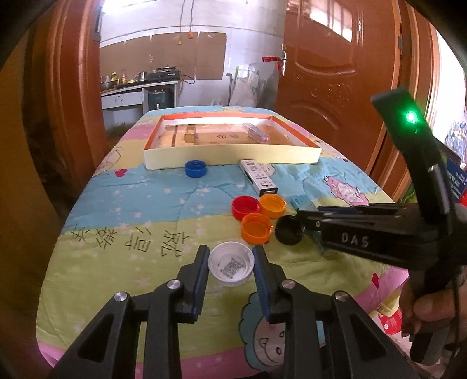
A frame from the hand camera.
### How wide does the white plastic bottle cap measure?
3.0 centimeters

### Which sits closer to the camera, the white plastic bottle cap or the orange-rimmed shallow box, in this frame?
The white plastic bottle cap

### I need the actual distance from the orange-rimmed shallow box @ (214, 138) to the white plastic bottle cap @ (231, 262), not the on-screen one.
28.3 centimeters

